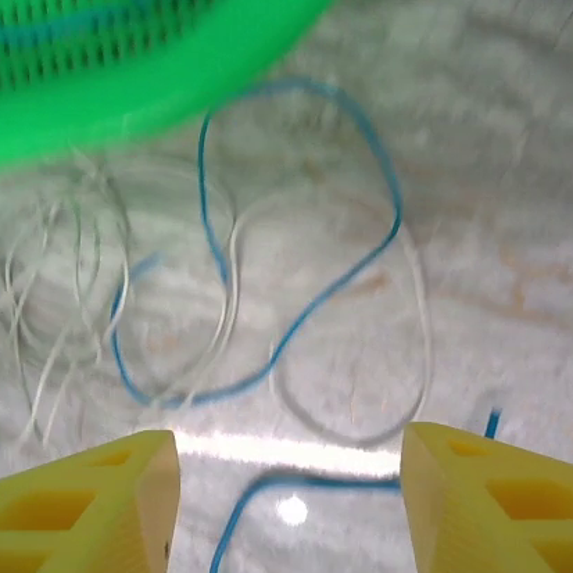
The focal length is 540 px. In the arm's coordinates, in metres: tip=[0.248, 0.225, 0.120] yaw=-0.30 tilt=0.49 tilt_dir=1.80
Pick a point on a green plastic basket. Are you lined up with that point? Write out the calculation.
Green plastic basket: pixel (163, 60)
Where the gripper would land: (363, 340)
Gap right in the picture ≈ -0.024 m
Gap up in the picture ≈ 0.071 m
Picture right, in the arm's axes = (cos(yaw), sin(yaw)) = (cos(-0.30), sin(-0.30)) = (0.955, -0.296)
Picture up, in the arm's axes = (-sin(yaw), cos(yaw)) = (0.296, 0.955)
Move = gap right * picture right + gap up * picture up = -0.024 * (0.955, -0.296) + 0.071 * (0.296, 0.955) = (-0.002, 0.075) m
New position = tip + move = (0.248, 0.225) + (-0.002, 0.075) = (0.246, 0.300) m
Length of the move = sqrt((-0.002)^2 + 0.075^2) = 0.075 m
Lined up (within 0.02 m)? 0.075 >= 0.02, so no
